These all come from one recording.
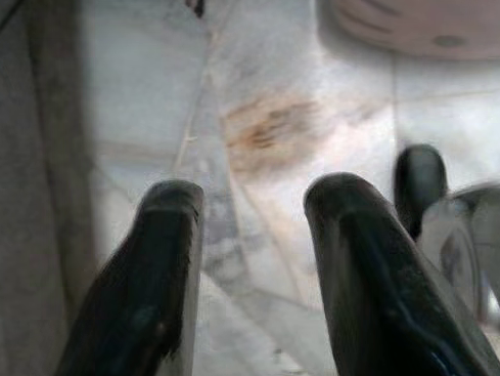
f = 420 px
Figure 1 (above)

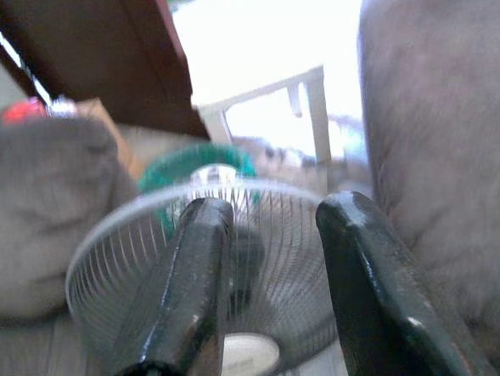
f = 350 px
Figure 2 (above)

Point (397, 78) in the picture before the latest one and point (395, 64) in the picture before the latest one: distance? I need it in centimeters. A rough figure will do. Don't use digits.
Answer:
two centimetres
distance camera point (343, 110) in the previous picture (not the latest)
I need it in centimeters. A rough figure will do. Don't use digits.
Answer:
sixty-two centimetres
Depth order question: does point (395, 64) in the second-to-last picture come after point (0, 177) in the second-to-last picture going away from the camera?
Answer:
yes
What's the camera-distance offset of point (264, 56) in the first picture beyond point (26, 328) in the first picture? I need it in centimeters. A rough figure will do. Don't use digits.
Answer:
twenty-six centimetres
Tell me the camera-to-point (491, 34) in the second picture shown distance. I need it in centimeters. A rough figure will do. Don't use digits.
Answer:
thirty-six centimetres
